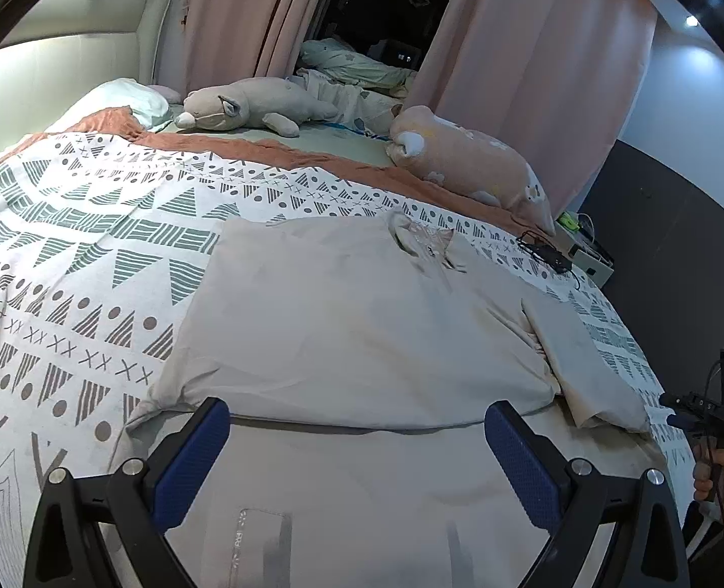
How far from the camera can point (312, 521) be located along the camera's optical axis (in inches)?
6.12

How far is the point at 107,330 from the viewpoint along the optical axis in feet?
0.699

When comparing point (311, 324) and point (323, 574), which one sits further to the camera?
point (311, 324)

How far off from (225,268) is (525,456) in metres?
0.322

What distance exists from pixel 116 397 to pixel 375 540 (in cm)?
21.3

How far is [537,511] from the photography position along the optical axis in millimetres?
60

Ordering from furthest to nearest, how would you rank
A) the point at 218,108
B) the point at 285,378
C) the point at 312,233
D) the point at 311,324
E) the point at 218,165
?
the point at 218,108, the point at 218,165, the point at 312,233, the point at 311,324, the point at 285,378

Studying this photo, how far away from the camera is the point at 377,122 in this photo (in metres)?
1.301

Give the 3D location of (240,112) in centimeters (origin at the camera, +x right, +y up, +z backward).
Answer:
(-36.5, 56.2, -78.2)

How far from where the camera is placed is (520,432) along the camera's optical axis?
8.2cm

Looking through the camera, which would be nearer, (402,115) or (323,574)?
(323,574)

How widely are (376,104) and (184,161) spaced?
1050mm

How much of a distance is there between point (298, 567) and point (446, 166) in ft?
3.059

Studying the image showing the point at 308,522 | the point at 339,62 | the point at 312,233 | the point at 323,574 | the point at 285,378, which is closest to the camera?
the point at 323,574

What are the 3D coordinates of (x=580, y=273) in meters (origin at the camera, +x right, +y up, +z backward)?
(0.645, 0.070, -0.757)

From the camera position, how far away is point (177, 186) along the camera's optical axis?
16.83 inches

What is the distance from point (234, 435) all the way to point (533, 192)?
1.083m

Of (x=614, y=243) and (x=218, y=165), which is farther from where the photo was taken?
(x=614, y=243)

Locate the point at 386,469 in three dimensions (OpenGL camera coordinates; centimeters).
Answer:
(1.9, -12.8, -20.1)

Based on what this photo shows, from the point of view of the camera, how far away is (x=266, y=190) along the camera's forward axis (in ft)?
1.663

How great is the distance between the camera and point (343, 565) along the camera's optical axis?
5.31 inches

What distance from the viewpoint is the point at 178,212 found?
15.30 inches

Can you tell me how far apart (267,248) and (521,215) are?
869mm
